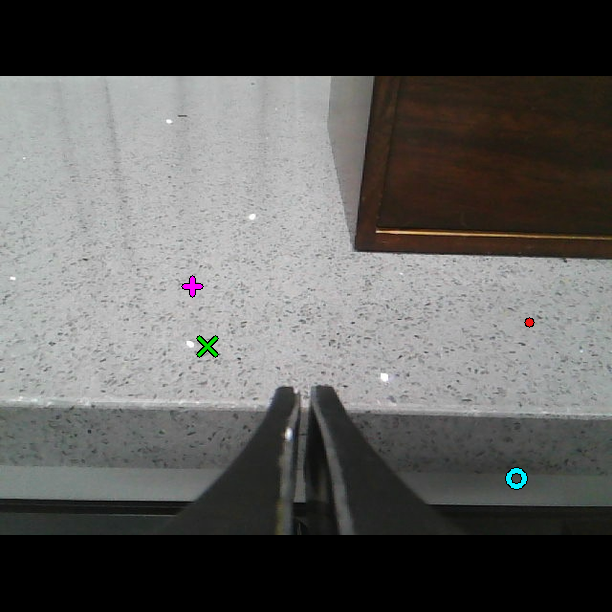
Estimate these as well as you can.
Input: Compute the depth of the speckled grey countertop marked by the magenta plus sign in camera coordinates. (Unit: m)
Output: I'd estimate 0.250 m.
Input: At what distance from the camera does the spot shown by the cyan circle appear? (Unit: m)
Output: I'd estimate 0.206 m.
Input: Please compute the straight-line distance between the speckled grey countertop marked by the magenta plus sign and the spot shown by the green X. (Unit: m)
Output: The distance is about 0.048 m.
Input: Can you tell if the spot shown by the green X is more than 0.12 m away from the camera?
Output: yes
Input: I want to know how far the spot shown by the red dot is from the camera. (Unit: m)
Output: It's roughly 0.236 m from the lens.
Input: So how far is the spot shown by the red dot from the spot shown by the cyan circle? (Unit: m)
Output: Around 0.074 m.
